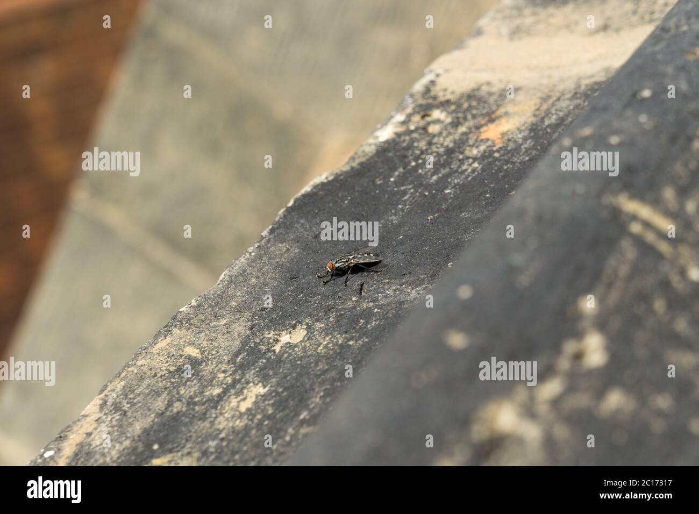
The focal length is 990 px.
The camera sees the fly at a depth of 0.18 m.
